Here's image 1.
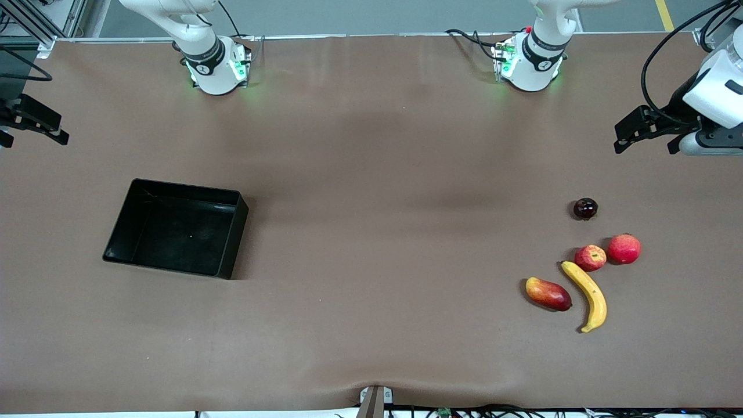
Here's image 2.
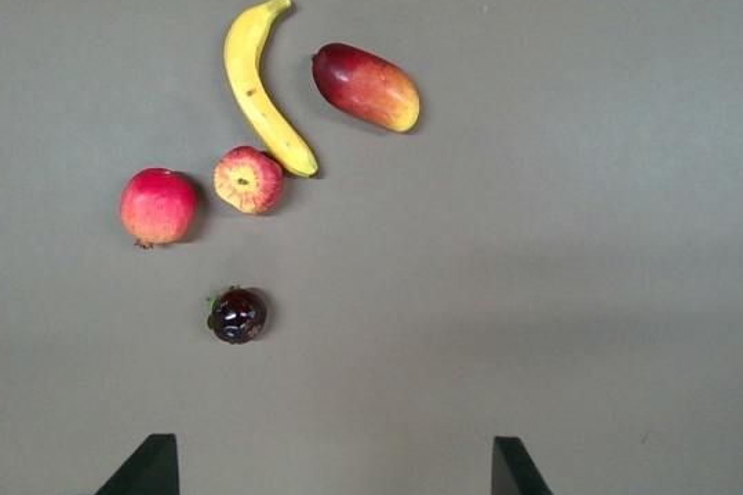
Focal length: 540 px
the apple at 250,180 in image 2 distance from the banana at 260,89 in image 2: 9.9 centimetres
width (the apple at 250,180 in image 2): 6.8 centimetres
